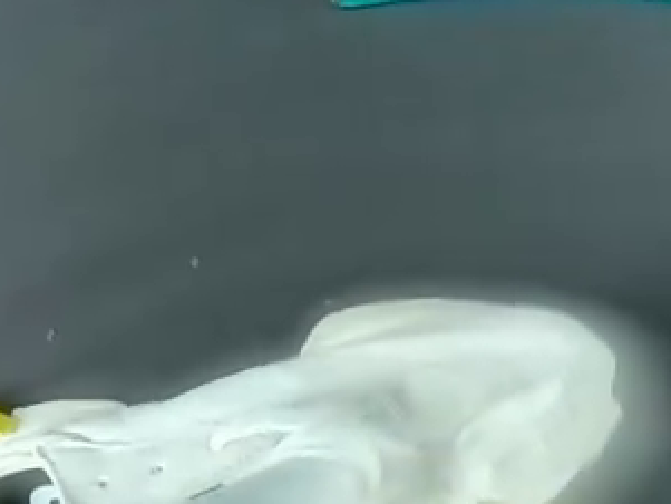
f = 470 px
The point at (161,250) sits 20.6 centimetres from the camera.
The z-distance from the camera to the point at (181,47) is 22.1 centimetres.
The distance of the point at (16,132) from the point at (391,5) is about 21.3 centimetres.
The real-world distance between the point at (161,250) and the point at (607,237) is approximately 21.7 centimetres.
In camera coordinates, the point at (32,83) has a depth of 21.9 centimetres.
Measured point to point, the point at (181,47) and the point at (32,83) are 9.5 centimetres apart.
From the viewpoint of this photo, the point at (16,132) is 21.5 centimetres away.
